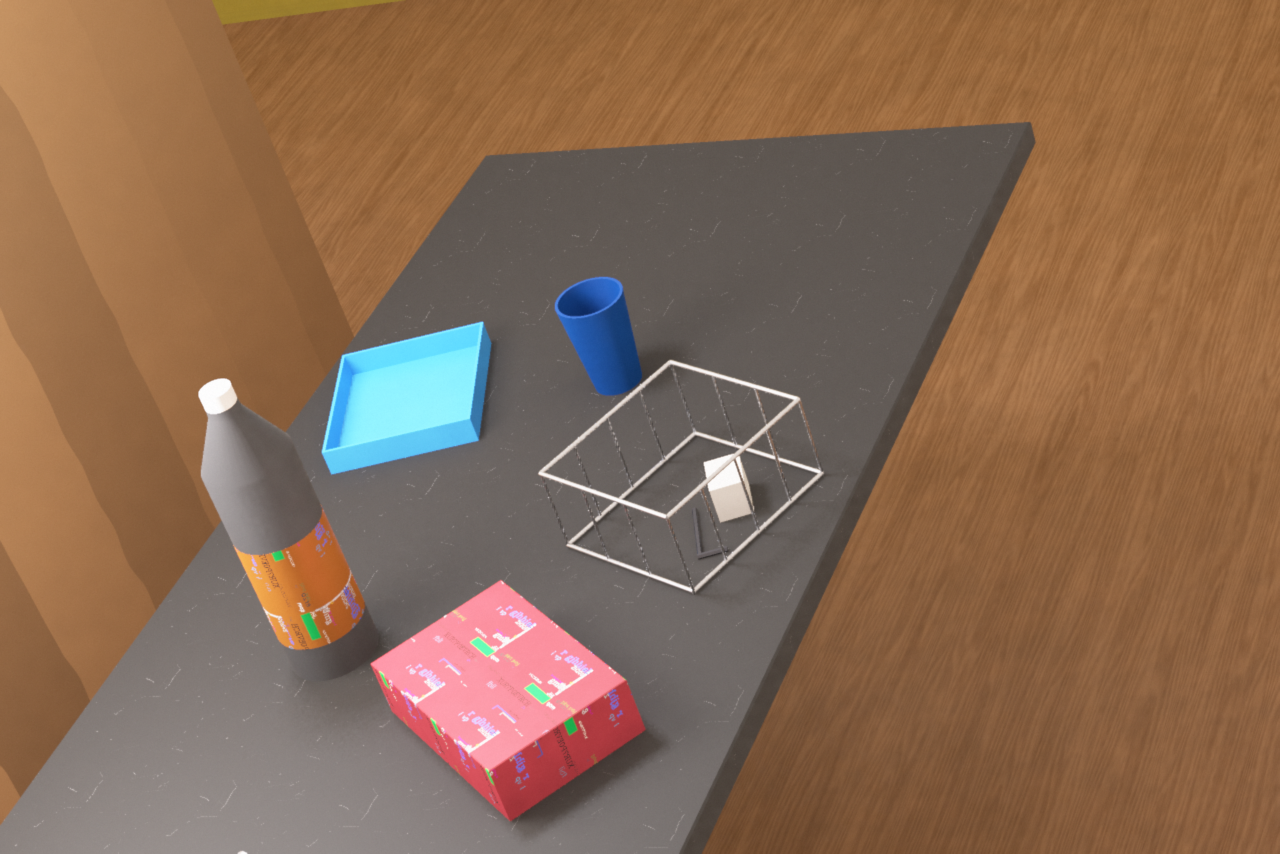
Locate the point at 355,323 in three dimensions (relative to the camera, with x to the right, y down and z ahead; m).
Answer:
(-0.477, -0.174, 4.630)

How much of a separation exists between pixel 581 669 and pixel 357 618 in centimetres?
28.5

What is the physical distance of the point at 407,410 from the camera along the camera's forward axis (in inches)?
115.36

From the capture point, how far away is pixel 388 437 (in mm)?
2849

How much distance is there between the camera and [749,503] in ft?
8.384

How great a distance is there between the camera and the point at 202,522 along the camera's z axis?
3353 mm

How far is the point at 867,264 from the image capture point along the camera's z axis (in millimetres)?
2904

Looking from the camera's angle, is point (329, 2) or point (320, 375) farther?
point (329, 2)

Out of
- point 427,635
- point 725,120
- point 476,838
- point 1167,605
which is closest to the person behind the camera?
point 476,838

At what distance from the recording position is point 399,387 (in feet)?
9.754

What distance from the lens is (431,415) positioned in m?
2.908

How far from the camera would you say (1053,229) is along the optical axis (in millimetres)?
4234

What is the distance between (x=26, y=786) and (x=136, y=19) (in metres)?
0.902

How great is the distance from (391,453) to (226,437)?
1.371ft

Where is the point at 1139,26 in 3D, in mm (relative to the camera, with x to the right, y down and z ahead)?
(845, -677, 4668)

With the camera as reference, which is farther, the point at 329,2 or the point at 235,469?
the point at 329,2

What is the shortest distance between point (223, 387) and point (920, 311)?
746mm
